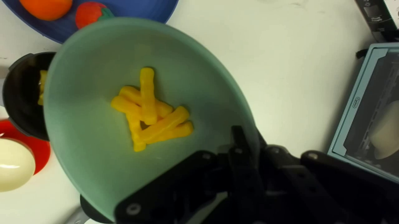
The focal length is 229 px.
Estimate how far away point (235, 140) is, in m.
0.144
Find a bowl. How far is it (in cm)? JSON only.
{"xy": [90, 124], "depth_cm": 20.5}
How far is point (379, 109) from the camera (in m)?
0.540
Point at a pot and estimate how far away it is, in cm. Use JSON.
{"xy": [20, 93], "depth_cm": 28.2}
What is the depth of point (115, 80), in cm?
20.0
